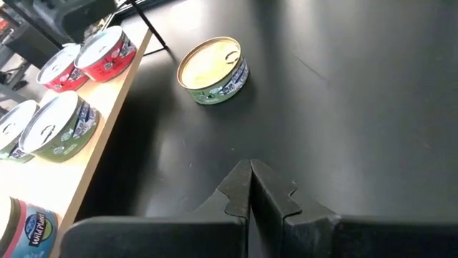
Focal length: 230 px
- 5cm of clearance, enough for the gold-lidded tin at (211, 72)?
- No
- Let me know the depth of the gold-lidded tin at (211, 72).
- ~26.7cm
